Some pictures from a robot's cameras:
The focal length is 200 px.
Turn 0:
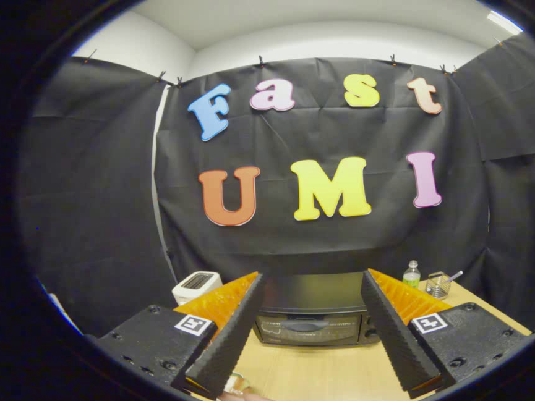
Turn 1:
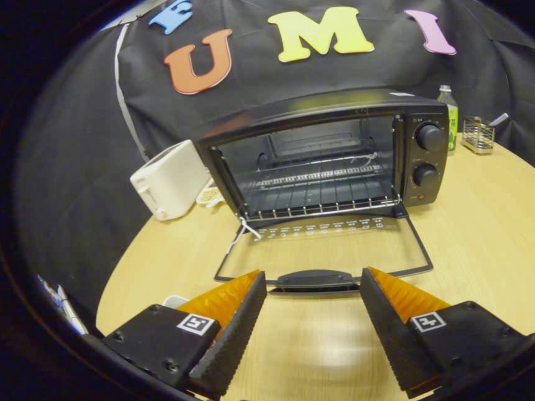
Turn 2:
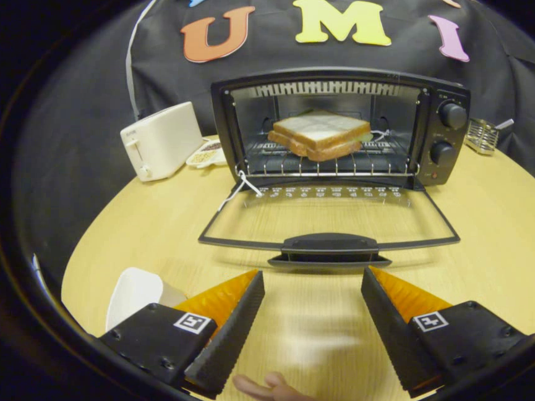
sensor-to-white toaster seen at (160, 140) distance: 36.1 centimetres.
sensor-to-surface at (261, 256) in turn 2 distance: 21.1 centimetres.
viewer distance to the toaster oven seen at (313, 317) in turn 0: 37.1 centimetres.
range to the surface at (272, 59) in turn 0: 101.9 centimetres.
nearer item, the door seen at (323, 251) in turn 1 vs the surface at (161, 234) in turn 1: The door seen at (323, 251) in turn 1.
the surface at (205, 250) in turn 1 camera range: 34.1 centimetres.
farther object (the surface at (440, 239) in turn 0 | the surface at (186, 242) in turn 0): The surface at (186, 242) in turn 0.
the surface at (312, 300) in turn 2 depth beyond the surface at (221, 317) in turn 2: 6.9 centimetres.
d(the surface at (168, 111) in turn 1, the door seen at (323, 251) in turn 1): 89.6 centimetres.
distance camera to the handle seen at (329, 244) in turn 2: 15.4 centimetres.
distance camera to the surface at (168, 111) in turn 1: 73.0 centimetres.
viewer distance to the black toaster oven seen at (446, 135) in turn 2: 15.9 centimetres.
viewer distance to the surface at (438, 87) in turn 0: 67.4 centimetres.
